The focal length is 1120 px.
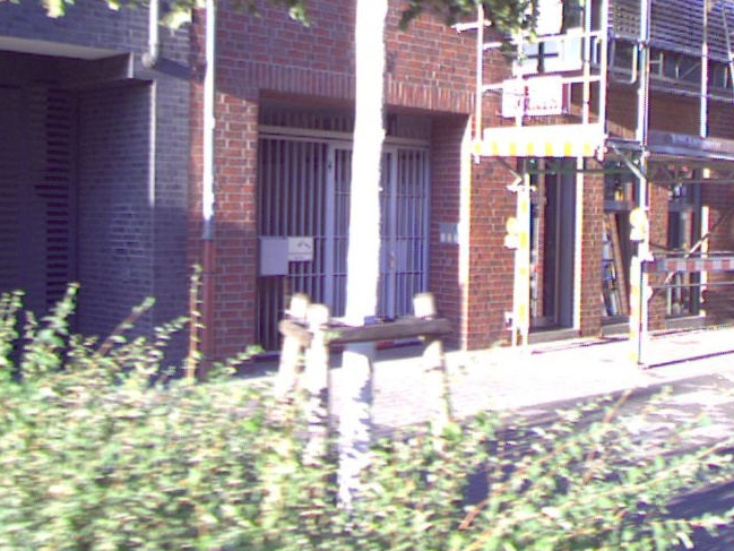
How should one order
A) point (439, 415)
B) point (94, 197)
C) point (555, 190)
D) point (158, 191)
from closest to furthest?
point (439, 415) < point (158, 191) < point (94, 197) < point (555, 190)

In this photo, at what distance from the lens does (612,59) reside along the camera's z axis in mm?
13023

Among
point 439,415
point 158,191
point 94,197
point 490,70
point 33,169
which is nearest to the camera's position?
point 439,415

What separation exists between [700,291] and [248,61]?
9113 millimetres

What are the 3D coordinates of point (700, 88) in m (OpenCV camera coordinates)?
(4.48, -2.42, 15.09)

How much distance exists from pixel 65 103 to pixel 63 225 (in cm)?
114

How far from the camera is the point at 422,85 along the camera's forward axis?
40.2 feet

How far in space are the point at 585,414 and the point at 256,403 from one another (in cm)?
261

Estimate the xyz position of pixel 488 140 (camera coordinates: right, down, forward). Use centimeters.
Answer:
(131, -140, 1213)

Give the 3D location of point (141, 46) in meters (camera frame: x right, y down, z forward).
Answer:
(-1.96, -1.91, 9.68)

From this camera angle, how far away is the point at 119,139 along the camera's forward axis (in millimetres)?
10281

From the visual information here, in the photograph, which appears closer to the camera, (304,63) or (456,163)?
(304,63)

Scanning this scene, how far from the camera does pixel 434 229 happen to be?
13.3 m

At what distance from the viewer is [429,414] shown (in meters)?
8.77

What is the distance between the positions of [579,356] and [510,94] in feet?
9.94

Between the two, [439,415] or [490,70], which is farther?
[490,70]

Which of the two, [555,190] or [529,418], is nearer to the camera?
[529,418]

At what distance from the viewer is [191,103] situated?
10.1m

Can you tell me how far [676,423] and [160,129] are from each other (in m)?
4.95

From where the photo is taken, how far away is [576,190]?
47.9ft

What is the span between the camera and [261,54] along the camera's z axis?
34.9 feet

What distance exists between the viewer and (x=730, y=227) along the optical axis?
56.3 ft

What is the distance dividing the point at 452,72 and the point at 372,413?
5.12 m
